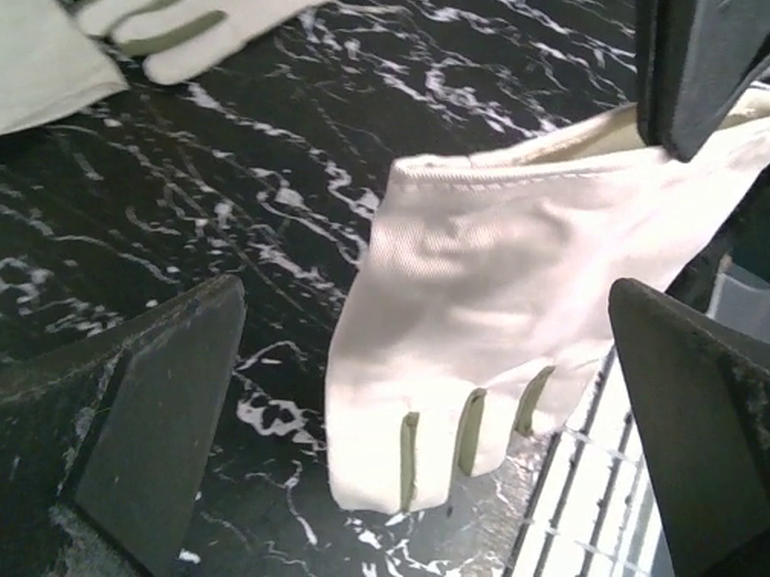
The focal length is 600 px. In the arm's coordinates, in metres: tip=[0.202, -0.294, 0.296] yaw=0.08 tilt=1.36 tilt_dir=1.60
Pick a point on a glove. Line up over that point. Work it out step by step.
Glove: pixel (518, 286)
Going straight down, the gripper lands at: (413, 307)
Offset right in the image ~ 0.029 m
Offset up in the image ~ 0.008 m
Image right, in the arm's axes = (cos(yaw), sin(yaw)) = (cos(0.08), sin(0.08)) = (0.997, 0.080)
Image up, in the arm's axes = (-sin(yaw), cos(yaw)) = (-0.080, 0.997)
Move = offset right * image right + offset up * image up = 0.029 * (0.997, 0.080) + 0.008 * (-0.080, 0.997) = (0.028, 0.010) m
Target = tip + move = (0.202, -0.294) + (0.028, 0.010) = (0.230, -0.284) m
Distance to move = sqrt(0.028**2 + 0.010**2) = 0.030 m
Lined up already (within 0.02 m)? 0.030 >= 0.02, so no
